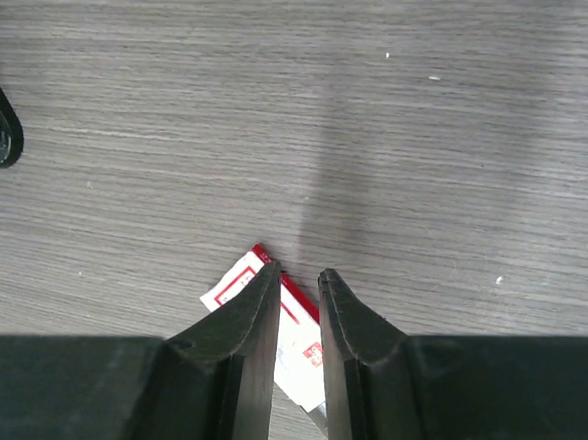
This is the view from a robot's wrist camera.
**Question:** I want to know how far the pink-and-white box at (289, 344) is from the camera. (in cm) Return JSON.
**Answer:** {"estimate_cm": 18.7}

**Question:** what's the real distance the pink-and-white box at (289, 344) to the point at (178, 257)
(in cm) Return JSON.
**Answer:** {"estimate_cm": 7.4}

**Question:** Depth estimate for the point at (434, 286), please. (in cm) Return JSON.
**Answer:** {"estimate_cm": 17.6}

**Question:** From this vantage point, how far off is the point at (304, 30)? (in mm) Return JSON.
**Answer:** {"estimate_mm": 172}

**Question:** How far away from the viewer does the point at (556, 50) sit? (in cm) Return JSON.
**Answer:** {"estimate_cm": 14.9}

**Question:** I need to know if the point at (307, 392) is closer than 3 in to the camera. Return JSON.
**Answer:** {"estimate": false}

